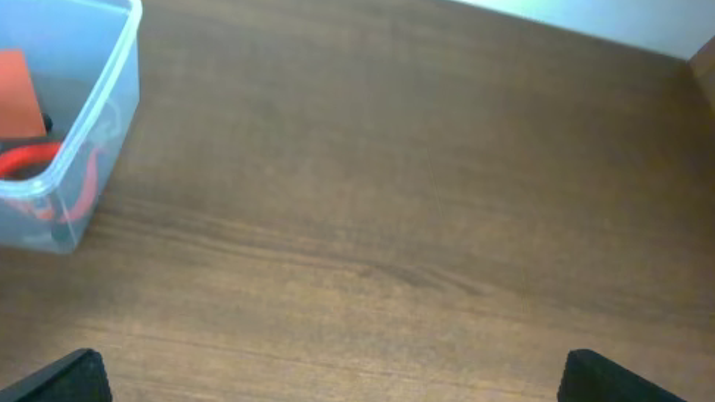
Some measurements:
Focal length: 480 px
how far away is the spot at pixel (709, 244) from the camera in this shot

50.7 centimetres

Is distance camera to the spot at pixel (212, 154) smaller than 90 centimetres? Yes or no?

yes

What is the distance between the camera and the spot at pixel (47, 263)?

31.3 centimetres

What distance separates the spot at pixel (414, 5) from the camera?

61.2 centimetres

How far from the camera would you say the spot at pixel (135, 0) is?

33.2 centimetres

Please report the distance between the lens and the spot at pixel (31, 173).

33.2 centimetres

